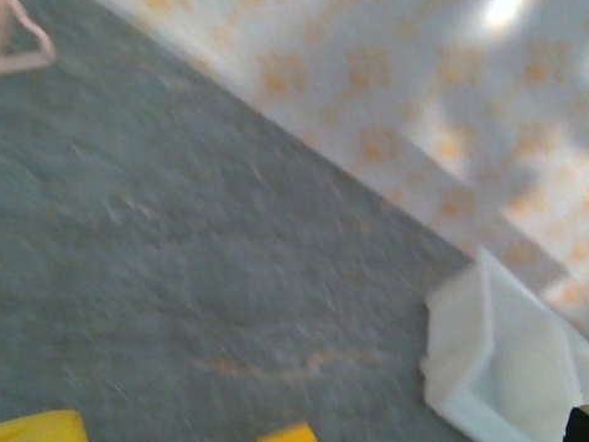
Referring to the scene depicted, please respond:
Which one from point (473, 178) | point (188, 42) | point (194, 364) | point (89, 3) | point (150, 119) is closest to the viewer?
point (194, 364)

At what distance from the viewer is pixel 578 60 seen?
20.01 inches

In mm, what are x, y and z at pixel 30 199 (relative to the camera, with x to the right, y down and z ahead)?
(-160, -12, 302)

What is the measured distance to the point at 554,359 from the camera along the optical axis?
0.455 metres

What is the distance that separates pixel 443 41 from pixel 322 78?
0.132m

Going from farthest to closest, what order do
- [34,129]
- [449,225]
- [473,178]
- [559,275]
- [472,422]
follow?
[559,275] → [449,225] → [473,178] → [472,422] → [34,129]

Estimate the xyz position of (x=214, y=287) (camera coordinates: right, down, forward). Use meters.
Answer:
(-0.056, 0.048, 0.347)

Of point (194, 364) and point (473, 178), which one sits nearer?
point (194, 364)

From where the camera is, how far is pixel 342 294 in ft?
1.420

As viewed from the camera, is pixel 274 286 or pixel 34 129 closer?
pixel 34 129

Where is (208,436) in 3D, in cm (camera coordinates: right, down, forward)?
(-5.0, 12.4, 27.5)

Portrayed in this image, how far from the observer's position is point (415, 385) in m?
0.416

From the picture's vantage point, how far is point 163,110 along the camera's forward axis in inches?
17.20

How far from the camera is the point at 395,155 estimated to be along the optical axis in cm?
59.9

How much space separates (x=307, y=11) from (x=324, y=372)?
1.144 ft

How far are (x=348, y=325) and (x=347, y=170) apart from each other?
0.228 metres

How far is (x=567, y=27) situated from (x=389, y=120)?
7.88 inches

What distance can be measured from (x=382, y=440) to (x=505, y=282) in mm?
226

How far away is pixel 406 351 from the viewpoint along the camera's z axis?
0.440 metres

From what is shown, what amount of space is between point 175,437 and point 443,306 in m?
0.312

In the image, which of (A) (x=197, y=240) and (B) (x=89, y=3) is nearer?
(A) (x=197, y=240)

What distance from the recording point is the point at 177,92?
0.468m

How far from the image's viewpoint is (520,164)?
597 mm
